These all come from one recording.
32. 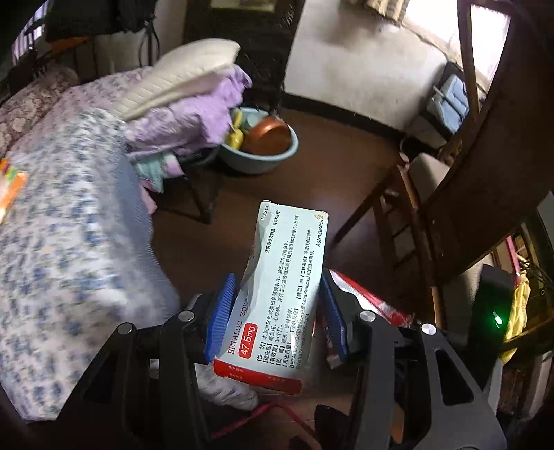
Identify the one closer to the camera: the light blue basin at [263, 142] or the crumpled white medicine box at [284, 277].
That would be the crumpled white medicine box.
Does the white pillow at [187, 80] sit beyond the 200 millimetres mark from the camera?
yes
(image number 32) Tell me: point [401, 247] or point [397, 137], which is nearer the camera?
Should be point [401, 247].
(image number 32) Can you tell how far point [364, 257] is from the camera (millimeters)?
Around 836 millimetres.
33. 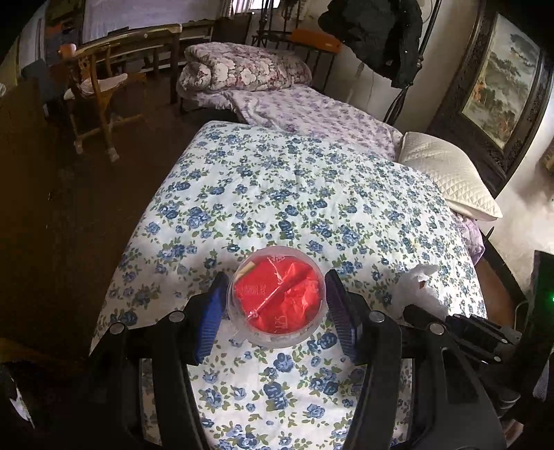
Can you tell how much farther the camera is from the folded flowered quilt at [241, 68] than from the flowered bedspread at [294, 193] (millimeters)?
That's about 661 millimetres.
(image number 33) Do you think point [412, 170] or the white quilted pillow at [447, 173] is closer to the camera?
Point [412, 170] is closer to the camera.
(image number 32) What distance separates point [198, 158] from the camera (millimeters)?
527 millimetres, roughly.
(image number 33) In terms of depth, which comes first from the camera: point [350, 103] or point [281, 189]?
Should be point [281, 189].
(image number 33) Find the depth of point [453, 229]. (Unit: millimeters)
The camera is 287 millimetres from point [453, 229].
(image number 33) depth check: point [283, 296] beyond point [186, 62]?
no
